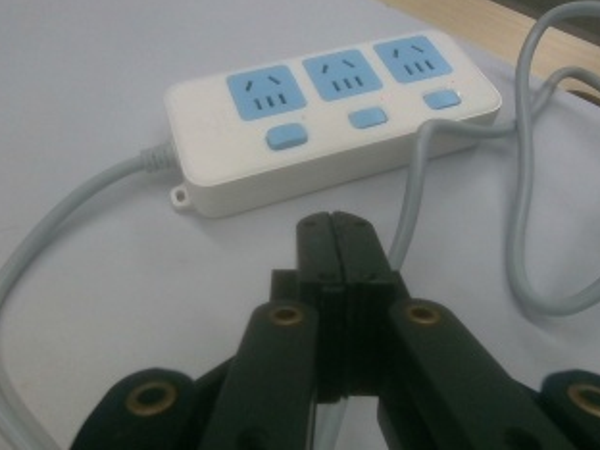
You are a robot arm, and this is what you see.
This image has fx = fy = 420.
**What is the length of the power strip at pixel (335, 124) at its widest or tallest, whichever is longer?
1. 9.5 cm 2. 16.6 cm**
2.

